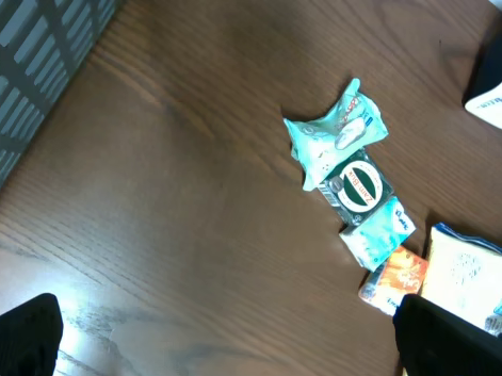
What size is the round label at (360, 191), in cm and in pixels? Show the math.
Real size ~ 5.6 cm
Opposite edges: (360, 161), (360, 212)
Apparent size = 212 - 161 = 51 px
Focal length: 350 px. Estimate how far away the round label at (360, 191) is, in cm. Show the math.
Depth = focal length * real size / apparent size = 350 * 5.6 / 51 = 38.4 cm
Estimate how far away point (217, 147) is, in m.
0.363
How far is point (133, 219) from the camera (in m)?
0.343
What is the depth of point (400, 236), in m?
0.381
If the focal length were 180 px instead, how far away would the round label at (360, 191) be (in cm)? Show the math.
Depth = focal length * real size / apparent size = 180 * 5.6 / 51 = 19.8 cm
